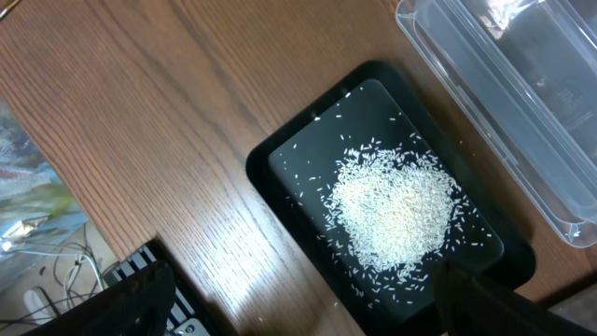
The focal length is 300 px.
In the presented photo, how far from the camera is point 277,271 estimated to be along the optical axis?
0.367 metres

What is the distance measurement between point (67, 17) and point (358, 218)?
447mm

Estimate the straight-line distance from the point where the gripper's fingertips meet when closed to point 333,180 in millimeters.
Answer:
260

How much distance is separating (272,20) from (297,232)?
0.820 ft

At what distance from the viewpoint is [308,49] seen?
0.349m

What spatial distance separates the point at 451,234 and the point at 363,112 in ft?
0.556

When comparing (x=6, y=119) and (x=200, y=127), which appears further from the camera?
(x=6, y=119)

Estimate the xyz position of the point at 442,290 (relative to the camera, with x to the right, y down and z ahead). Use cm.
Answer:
(4.7, 4.1, 10.0)

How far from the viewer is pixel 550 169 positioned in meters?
0.320

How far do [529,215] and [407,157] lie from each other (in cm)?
14.7

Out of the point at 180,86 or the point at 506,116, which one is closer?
the point at 506,116

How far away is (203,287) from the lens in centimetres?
38.1

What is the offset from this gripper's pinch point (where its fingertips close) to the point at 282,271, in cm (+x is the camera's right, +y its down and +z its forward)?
(-2.2, 9.1, 27.1)

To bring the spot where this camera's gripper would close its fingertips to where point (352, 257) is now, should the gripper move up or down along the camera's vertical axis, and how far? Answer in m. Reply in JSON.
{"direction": "down", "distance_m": 0.070}

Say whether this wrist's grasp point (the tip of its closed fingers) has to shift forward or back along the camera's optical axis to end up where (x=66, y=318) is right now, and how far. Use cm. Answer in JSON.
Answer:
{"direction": "back", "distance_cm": 3.2}

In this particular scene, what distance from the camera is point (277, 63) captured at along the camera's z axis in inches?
13.92

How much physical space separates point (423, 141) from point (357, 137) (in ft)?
0.237

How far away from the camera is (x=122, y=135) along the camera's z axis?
384mm

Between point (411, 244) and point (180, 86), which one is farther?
point (180, 86)

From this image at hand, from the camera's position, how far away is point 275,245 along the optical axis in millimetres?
366

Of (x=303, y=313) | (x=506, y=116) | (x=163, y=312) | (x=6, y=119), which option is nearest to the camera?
(x=163, y=312)

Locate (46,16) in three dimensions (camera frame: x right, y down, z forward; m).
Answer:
(-0.330, -0.197, 0.389)

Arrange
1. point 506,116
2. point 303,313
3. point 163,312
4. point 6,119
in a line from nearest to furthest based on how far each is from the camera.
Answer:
point 163,312 → point 506,116 → point 303,313 → point 6,119

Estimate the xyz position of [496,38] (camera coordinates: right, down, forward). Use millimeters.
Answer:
(208, -138, 318)

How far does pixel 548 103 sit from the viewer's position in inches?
12.39

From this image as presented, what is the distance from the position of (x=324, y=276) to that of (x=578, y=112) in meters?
0.321

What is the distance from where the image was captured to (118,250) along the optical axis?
391 millimetres
